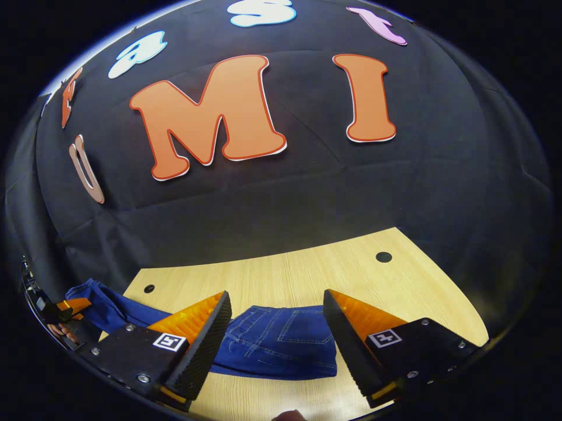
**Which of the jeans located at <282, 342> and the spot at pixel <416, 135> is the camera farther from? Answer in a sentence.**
Out of the jeans located at <282, 342> and the spot at pixel <416, 135>, the one further from the camera is the spot at pixel <416, 135>.

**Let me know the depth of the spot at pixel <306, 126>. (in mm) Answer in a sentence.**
From where the picture was taken, the spot at pixel <306, 126> is about 409 mm away.

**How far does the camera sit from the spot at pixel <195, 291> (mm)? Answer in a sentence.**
The camera sees the spot at pixel <195, 291> at a depth of 524 mm.

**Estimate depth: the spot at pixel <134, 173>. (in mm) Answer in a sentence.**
In this image, the depth of the spot at pixel <134, 173> is roughly 405 mm.

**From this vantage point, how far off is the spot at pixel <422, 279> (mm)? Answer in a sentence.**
Relative to the camera, the spot at pixel <422, 279> sits at a depth of 392 mm.

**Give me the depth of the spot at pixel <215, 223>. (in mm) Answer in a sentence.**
The estimated depth of the spot at pixel <215, 223> from the camera is 544 mm.

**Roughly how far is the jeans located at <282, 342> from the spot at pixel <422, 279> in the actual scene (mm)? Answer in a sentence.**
A straight line from the jeans located at <282, 342> to the spot at pixel <422, 279> would be 430 mm long.

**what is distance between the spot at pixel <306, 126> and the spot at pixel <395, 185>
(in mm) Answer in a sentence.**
The spot at pixel <306, 126> and the spot at pixel <395, 185> sit about 371 mm from each other.

